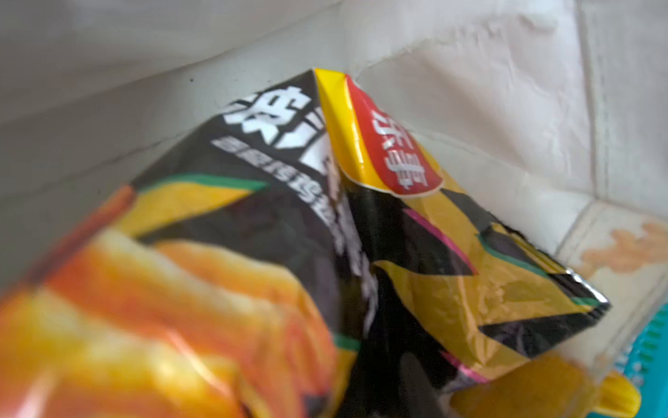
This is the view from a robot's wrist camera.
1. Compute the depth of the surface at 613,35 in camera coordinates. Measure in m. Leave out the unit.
0.072
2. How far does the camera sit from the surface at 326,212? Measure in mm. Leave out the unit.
71
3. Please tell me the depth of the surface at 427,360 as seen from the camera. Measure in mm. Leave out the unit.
80
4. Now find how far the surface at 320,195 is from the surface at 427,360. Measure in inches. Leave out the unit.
1.9
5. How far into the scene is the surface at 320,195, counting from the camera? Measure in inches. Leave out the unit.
2.8
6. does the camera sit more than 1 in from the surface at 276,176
Yes.
